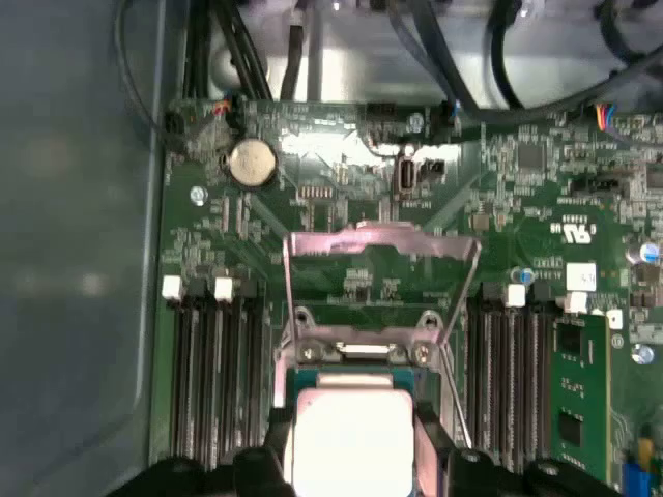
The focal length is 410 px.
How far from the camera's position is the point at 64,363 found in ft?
0.428

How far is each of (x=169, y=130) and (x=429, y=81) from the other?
0.451 ft

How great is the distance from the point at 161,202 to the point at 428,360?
0.144 meters

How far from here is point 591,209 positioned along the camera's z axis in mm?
196

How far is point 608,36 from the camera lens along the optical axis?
21.7 centimetres

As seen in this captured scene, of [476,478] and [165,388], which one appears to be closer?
[476,478]

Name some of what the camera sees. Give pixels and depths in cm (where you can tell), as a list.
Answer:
- cpu cover (379, 237)
- coin battery (251, 162): 19.7 cm
- green card (580, 405): 15.3 cm
- thin wire locking lever (453, 398)

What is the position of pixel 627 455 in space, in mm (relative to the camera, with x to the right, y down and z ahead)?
(133, 90, 181)

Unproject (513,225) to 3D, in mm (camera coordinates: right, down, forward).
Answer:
(88, -13, 196)

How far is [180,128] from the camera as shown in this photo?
0.659 feet

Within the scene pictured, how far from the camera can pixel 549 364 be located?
6.61 inches

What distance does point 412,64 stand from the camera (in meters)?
0.221

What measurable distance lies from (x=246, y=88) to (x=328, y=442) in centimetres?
17.5

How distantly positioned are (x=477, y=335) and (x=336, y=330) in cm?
6.8

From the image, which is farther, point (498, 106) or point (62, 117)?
point (498, 106)

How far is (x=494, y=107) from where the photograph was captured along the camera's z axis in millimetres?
218

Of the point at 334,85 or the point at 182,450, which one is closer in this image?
the point at 182,450

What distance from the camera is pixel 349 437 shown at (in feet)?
0.475
